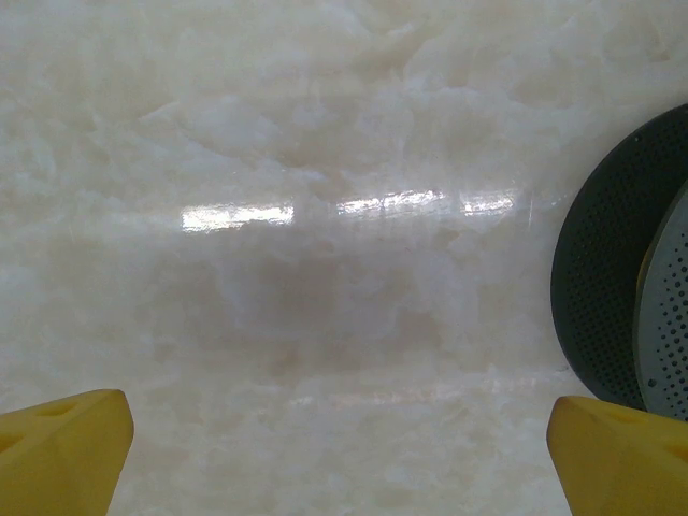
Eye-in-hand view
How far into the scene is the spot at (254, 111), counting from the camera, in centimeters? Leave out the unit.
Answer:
21.7
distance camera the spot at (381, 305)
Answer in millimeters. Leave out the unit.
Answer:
238
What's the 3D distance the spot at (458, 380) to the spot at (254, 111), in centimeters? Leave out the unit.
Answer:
18.9
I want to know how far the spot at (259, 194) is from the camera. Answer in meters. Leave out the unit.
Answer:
0.224
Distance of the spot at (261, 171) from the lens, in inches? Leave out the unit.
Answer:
8.8
